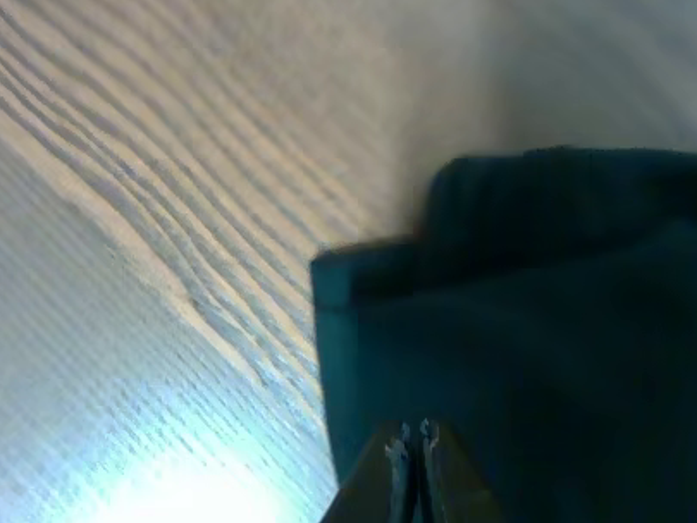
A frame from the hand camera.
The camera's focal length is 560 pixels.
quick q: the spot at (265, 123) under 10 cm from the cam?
No
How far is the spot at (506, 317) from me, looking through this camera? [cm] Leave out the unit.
19.5
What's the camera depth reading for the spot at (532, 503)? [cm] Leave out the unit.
19.5
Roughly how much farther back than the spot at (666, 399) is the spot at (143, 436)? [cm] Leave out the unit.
3.2
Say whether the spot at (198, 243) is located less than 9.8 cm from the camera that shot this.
No
